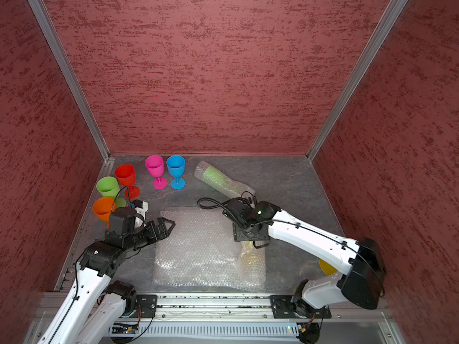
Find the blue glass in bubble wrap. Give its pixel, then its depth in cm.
(176, 164), 99.7 cm
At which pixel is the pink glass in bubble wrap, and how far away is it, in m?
(155, 165), 0.991 m
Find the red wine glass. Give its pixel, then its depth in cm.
(125, 175), 92.6 cm
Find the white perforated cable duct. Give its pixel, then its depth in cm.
(287, 328), 72.0 cm
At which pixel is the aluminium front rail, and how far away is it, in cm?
(188, 306), 77.3 cm
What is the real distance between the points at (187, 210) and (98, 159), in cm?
60.6
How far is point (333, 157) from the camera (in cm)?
107.3
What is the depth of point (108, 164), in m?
1.224
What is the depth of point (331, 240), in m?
0.465
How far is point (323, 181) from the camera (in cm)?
116.0
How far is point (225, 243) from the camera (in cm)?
88.1
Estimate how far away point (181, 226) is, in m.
0.930
